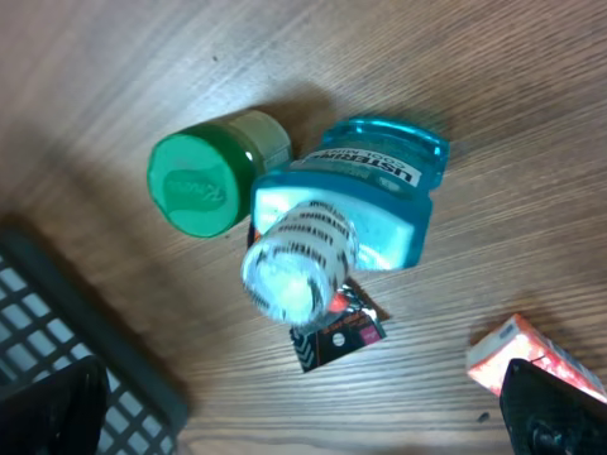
1. Seen from the camera, which is farther off, the surface at (310, 220) or the surface at (92, 100)?
the surface at (92, 100)
2. I want to know how far the surface at (81, 139) is from the surface at (306, 81).
9.1 in
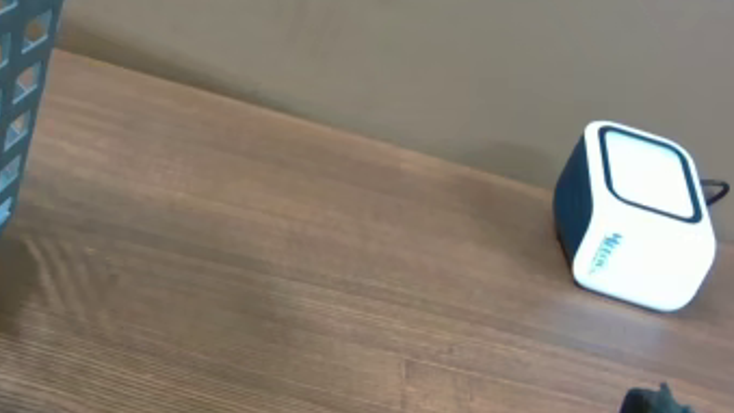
3. Seen from the camera, which is farther off, the surface at (130, 249) or the surface at (559, 280)?
the surface at (559, 280)
4. I want to know how far the surface at (635, 344) is from the surface at (496, 290).
3.7 in
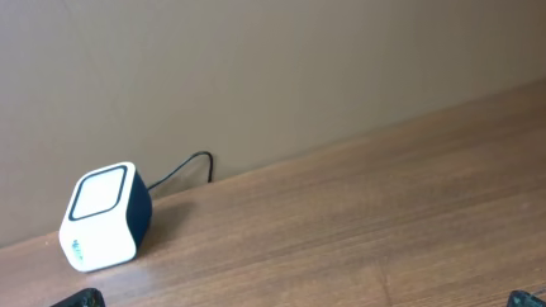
5. I want to know how far the surface at (288, 15) is from the surface at (265, 203).
10.0 in
